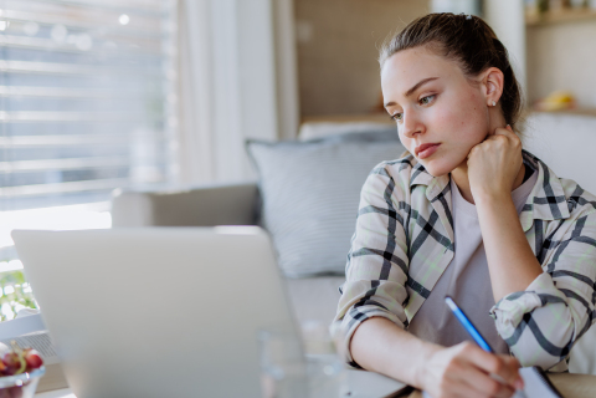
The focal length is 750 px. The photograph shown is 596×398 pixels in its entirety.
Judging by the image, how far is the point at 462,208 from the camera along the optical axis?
1.17 meters

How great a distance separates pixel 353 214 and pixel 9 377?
1.28 metres

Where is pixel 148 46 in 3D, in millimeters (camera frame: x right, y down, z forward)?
(-532, -541, 2698)

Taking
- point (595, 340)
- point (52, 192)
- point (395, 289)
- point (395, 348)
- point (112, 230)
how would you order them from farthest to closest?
1. point (52, 192)
2. point (595, 340)
3. point (395, 289)
4. point (395, 348)
5. point (112, 230)

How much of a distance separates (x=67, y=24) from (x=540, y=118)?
1.49 m

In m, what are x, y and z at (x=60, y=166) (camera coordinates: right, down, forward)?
(-0.75, -0.10, 2.41)

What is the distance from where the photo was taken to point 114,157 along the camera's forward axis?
261cm

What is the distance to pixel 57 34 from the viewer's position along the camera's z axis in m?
2.39

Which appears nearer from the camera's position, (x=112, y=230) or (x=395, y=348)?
(x=112, y=230)

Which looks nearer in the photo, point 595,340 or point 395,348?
point 395,348

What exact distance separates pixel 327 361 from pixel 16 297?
0.98 metres

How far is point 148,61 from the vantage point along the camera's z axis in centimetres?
271

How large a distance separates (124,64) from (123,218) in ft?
2.75

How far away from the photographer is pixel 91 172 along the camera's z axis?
2532mm

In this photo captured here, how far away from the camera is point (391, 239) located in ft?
3.65

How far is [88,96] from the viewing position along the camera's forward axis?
247 cm

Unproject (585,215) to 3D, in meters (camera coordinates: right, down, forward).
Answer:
(0.41, 0.02, 1.06)

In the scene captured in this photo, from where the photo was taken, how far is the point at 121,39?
261cm

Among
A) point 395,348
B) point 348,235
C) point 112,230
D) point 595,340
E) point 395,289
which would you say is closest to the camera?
point 112,230

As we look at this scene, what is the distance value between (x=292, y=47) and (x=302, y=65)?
0.91ft

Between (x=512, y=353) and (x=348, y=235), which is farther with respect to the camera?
(x=348, y=235)

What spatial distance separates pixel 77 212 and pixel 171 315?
1844 millimetres

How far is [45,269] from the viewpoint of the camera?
79cm
